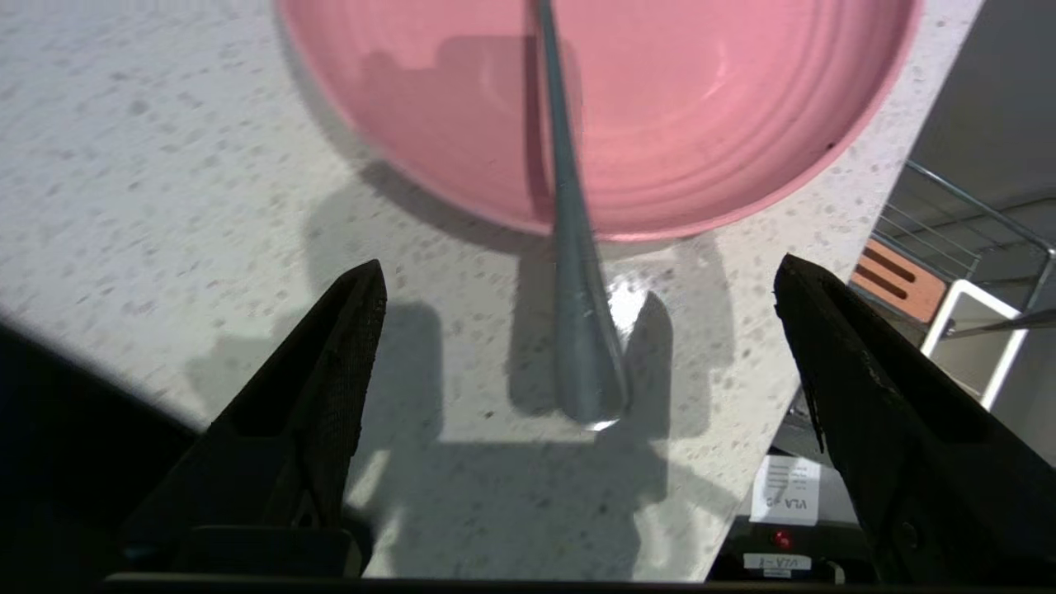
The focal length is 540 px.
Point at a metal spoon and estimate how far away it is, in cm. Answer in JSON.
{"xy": [591, 374], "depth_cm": 17.3}
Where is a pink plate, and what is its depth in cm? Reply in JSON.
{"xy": [728, 89], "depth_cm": 17.6}
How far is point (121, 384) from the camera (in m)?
0.16
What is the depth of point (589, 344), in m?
0.17
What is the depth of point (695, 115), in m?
0.18
